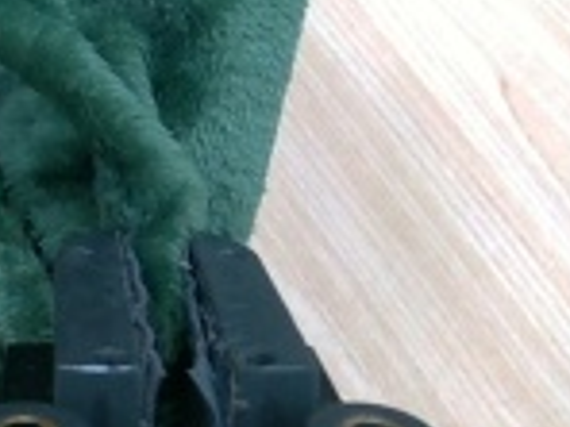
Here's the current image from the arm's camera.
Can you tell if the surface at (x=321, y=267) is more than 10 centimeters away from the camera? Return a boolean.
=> True
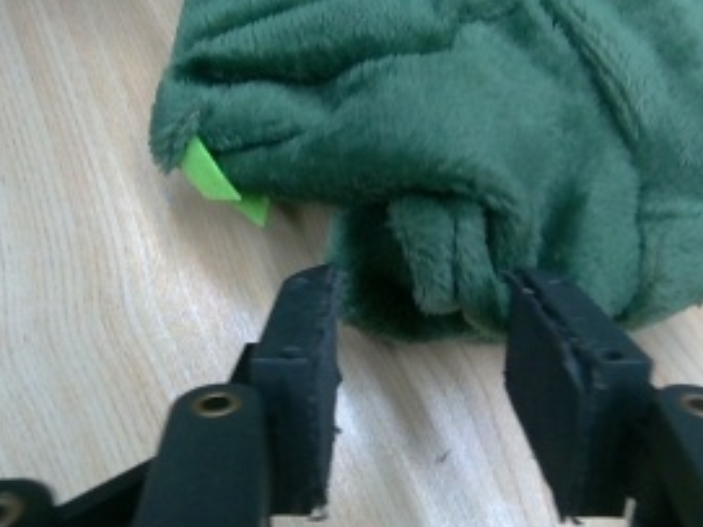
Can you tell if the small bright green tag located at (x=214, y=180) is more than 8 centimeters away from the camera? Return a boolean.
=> True
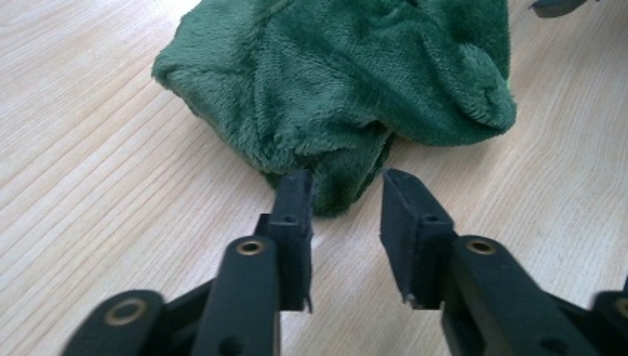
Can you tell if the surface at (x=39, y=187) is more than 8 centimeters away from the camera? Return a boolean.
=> True
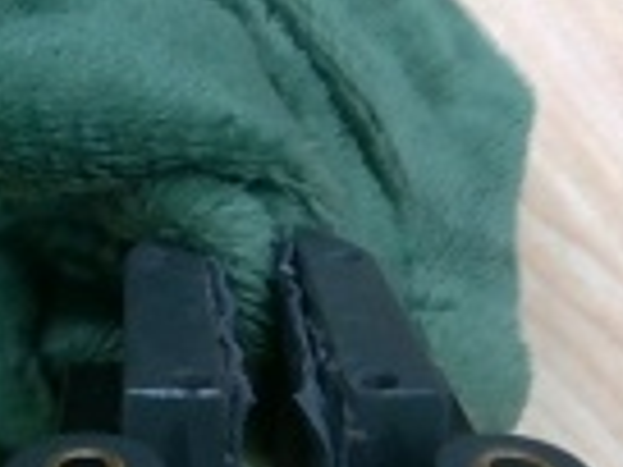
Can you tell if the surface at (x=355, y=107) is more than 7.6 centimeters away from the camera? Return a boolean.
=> True
